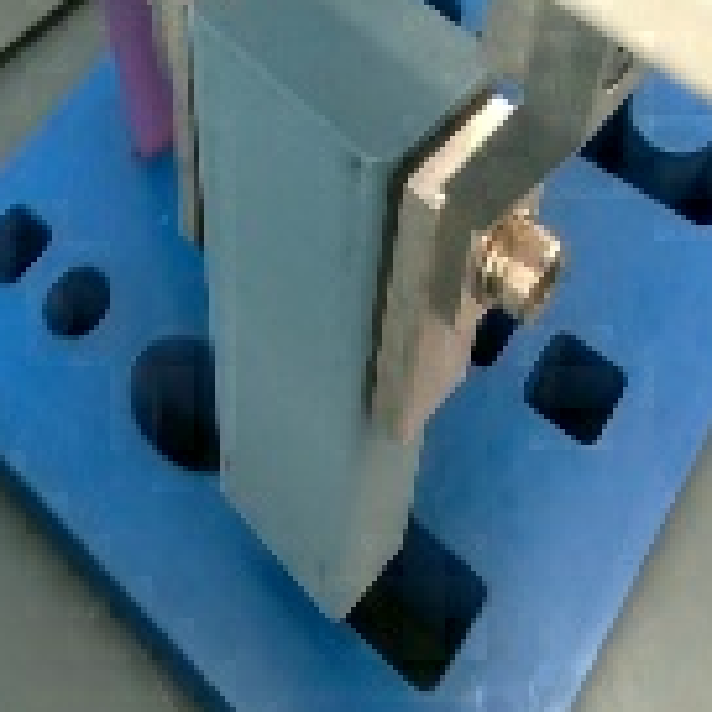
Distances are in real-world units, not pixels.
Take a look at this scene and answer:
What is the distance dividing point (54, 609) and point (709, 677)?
20.6 cm

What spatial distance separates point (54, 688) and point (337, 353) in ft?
0.543

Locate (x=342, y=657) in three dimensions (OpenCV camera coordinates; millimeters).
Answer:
(-3, 57, 203)

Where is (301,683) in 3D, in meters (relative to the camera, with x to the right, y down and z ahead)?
(-0.014, 0.061, 0.200)

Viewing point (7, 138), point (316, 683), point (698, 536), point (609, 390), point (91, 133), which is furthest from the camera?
point (7, 138)

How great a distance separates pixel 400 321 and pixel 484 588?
10.1cm

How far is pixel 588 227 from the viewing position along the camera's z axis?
0.264m

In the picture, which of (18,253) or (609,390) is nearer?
(609,390)

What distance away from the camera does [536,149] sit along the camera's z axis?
111 mm

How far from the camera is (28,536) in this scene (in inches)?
10.76

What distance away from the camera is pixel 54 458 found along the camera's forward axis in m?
0.231

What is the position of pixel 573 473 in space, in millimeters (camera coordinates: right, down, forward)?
(58, 24, 226)

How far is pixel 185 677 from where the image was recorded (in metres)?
0.226

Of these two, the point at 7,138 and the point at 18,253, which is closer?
the point at 18,253

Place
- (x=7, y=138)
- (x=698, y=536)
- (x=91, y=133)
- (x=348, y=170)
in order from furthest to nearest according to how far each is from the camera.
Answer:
(x=7, y=138)
(x=91, y=133)
(x=698, y=536)
(x=348, y=170)

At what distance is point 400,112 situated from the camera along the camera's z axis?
11.5 cm

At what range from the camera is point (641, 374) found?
24.0cm

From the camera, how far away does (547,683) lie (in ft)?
0.655

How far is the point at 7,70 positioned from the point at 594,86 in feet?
1.159

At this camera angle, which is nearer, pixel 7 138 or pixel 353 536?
pixel 353 536

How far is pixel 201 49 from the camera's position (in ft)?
0.415

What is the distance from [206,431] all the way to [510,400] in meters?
0.105

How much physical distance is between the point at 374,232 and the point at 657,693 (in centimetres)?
18.0
